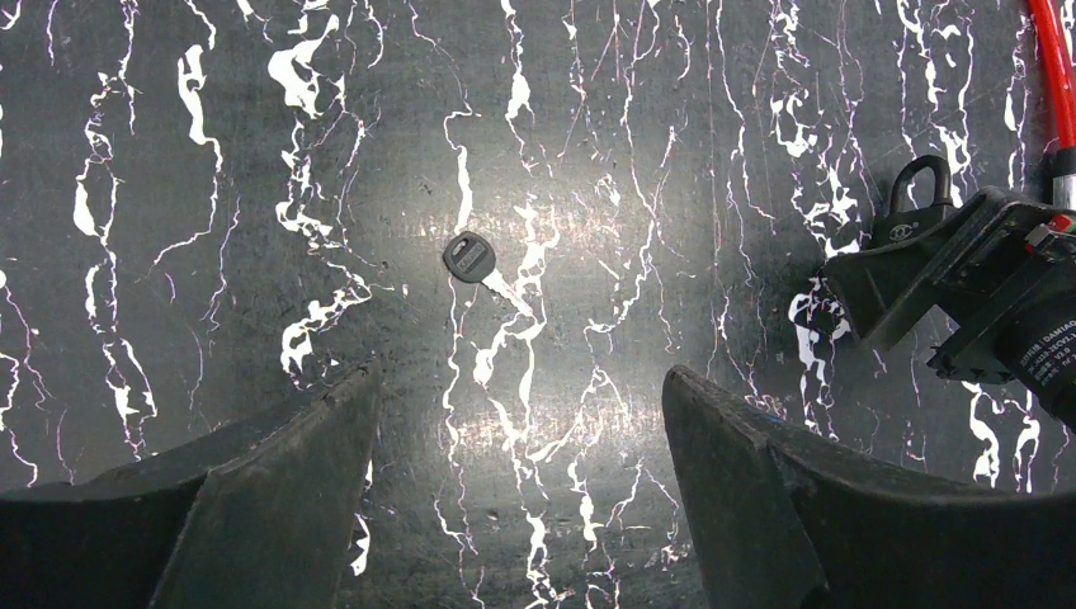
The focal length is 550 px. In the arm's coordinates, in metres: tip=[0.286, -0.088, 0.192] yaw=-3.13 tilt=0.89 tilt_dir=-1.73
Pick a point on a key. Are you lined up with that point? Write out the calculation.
Key: pixel (468, 253)
Where the gripper would land if it went straight down: (459, 339)
Gap right in the image ~ 0.006 m
Gap up in the image ~ 0.050 m
Image right, in the arm's axes = (cos(yaw), sin(yaw)) = (cos(-3.13), sin(-3.13)) = (-1.000, -0.012)
Image up, in the arm's axes = (-sin(yaw), cos(yaw)) = (0.012, -1.000)
Move = gap right * image right + gap up * image up = 0.006 * (-1.000, -0.012) + 0.050 * (0.012, -1.000) = (-0.005, -0.050) m
Goal = tip + move = (0.286, -0.088) + (-0.005, -0.050) = (0.281, -0.138) m
Distance to move = sqrt((-0.005)**2 + (-0.050)**2) = 0.050 m
Lined up (within 0.02 m)? 0.050 >= 0.02, so no
